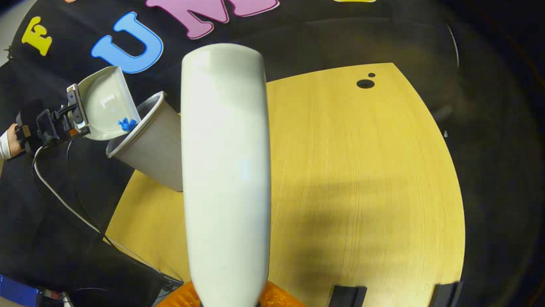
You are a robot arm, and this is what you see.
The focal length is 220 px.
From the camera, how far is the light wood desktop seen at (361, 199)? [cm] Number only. 36.8
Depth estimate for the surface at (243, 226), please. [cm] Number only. 7.7
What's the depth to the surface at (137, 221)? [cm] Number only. 56.0
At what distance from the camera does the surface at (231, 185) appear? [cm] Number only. 7.8
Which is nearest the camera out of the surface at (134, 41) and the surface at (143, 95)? surface at (134, 41)
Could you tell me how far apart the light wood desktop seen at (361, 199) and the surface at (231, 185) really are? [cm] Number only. 35.5
